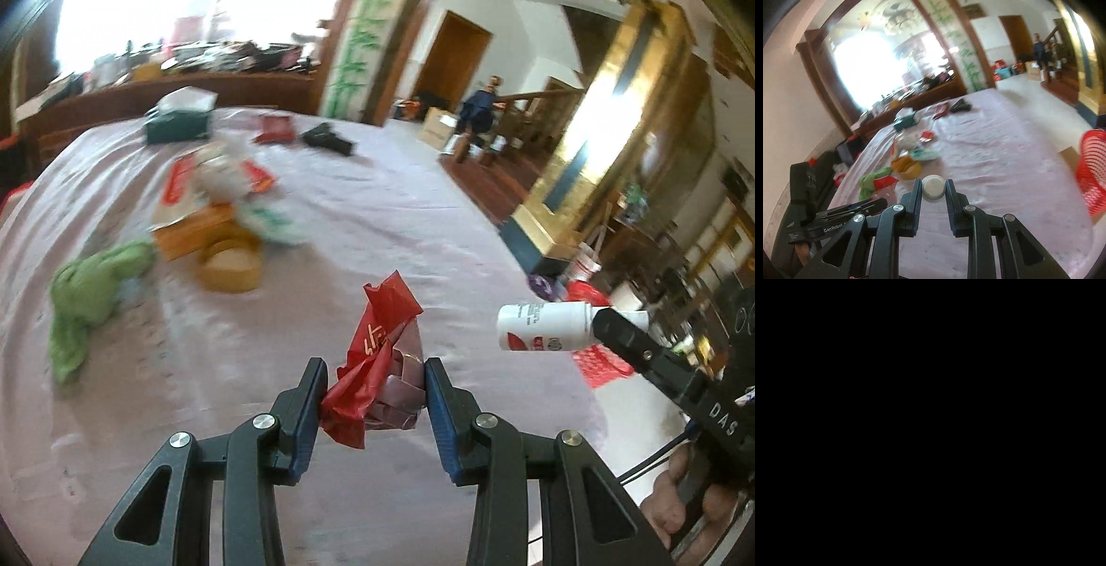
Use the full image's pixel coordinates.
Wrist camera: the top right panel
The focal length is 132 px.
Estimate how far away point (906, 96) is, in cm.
104.1
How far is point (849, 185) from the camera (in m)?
0.52
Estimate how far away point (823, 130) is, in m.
1.27
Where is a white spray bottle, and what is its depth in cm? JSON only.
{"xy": [933, 187], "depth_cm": 10.9}
